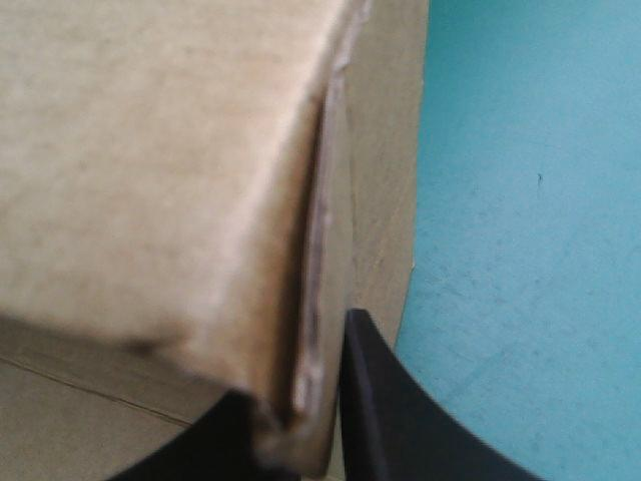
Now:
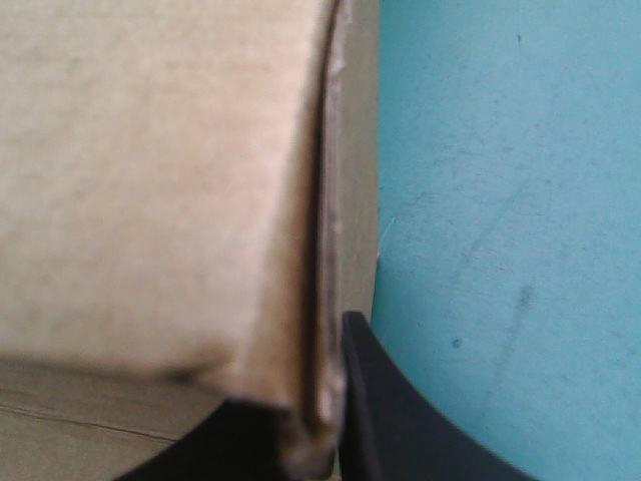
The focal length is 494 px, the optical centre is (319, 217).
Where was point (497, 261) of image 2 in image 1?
[471, 417]
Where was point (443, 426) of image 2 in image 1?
on the gripper
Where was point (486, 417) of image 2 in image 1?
out of view
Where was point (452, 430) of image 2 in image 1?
on the gripper
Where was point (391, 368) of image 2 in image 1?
on the gripper
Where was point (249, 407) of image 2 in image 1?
on the gripper
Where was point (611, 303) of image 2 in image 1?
out of view
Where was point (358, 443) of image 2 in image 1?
on the gripper
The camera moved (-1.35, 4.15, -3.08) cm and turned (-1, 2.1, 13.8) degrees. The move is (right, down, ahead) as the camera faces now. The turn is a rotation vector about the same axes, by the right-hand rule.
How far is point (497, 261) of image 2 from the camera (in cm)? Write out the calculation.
Match in image 1: (471, 417)
Lens distortion: small
Corrected for the turn = (471, 417) rotated by (1, -2.1, -13.8) degrees = (492, 366)
Parallax in y = 366 - 261 = 105 px
Pixels from centre = 366 - 217 = 149 px
Depth = (focal length * move down - pixels from centre * move ahead) / parallax = (494 * 4.15 - 149 * (-3.08)) / 105 = (2050.1 - (-458.92)) / 105 = 2509.02 / 105 = 23.9 cm
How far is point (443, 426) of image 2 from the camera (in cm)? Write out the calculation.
Match in image 1: it moves with the camera, so can't triangulate
Estimated depth ≈ 7.4 cm
